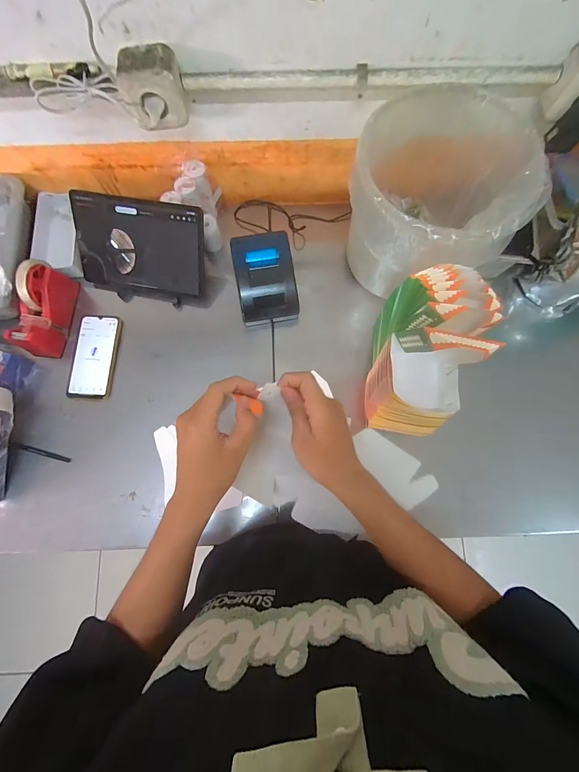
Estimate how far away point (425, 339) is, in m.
0.440
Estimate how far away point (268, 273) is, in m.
0.594
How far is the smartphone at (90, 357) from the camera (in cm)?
64.9
